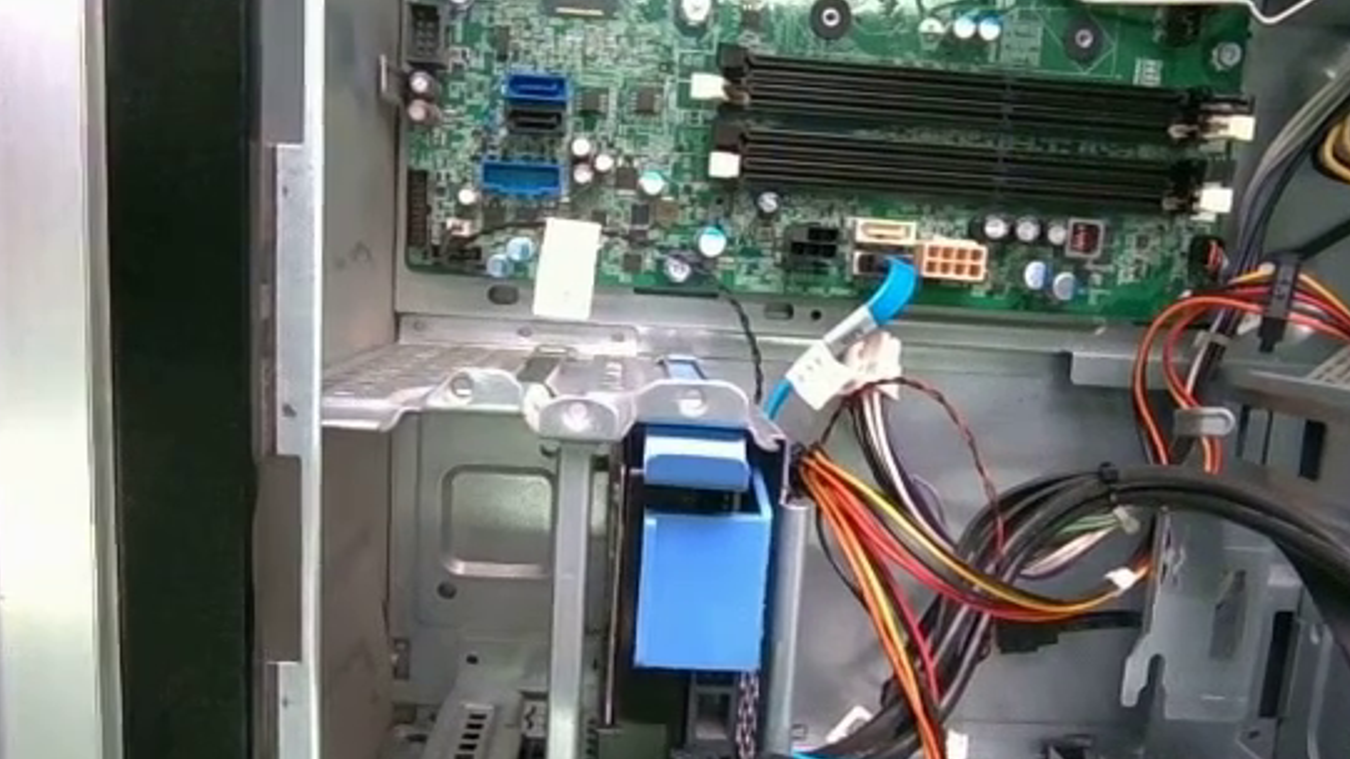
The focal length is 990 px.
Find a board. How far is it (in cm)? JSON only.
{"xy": [615, 31], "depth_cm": 27.8}
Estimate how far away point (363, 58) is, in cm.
24.7
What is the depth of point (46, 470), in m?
0.133
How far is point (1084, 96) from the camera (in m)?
0.283
